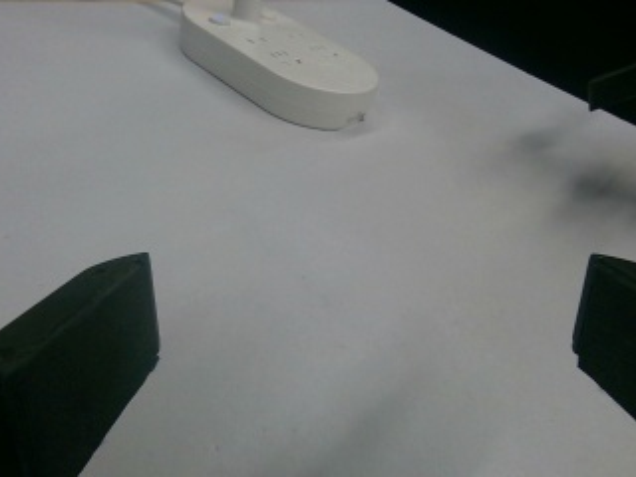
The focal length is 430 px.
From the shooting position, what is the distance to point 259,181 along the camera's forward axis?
0.25 metres

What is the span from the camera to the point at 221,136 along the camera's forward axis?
0.917ft

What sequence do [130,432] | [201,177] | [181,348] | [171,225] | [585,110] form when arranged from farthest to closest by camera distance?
[585,110] → [201,177] → [171,225] → [181,348] → [130,432]

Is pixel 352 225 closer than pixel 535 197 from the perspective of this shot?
Yes

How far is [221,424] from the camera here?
152mm

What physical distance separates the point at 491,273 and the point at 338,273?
0.312ft

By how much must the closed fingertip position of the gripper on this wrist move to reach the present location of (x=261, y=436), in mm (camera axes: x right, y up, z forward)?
(-32, -62, 39)

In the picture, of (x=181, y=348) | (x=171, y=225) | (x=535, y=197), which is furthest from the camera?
(x=535, y=197)

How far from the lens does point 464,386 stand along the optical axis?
0.19 m

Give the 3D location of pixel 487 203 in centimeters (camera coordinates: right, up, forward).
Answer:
(12.0, 2.5, 30.2)

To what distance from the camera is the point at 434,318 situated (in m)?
0.21

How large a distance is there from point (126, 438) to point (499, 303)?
0.19m

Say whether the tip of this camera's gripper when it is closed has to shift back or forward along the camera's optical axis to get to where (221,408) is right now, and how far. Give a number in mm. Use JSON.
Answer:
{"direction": "forward", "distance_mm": 42}

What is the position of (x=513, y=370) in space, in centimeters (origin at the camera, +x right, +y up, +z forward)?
(9.2, -6.2, 20.1)

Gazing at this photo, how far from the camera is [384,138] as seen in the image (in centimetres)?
33.1

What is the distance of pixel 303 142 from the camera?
29.8cm

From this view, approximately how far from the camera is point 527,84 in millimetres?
518

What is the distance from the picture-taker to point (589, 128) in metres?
0.46

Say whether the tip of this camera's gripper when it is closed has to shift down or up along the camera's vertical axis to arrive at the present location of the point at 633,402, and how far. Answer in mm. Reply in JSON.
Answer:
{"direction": "down", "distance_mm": 21}

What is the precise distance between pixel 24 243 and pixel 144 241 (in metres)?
0.05

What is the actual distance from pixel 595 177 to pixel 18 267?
16.72 inches

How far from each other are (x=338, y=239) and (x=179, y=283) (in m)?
0.09

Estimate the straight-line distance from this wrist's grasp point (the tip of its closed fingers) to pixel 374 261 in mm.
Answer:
119

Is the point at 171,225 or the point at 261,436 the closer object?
the point at 261,436

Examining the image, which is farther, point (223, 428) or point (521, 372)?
point (521, 372)

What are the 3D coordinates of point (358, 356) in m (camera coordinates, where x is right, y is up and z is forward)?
(0.018, -0.051, 0.186)

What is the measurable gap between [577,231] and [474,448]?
20.4 cm
